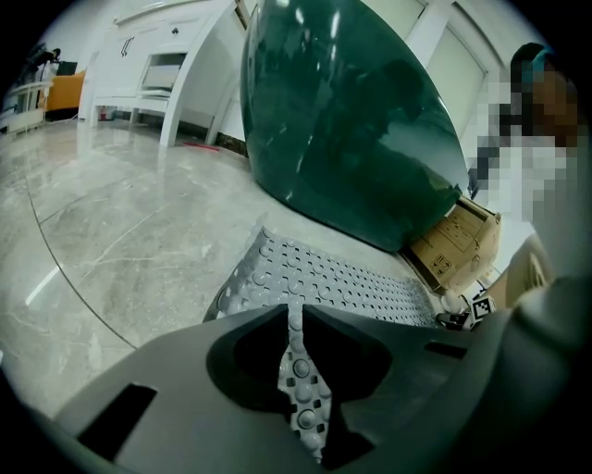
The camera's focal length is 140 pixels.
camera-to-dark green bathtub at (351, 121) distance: 10.1 in
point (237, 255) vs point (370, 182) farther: Point (370, 182)
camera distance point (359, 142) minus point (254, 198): -4.3 in
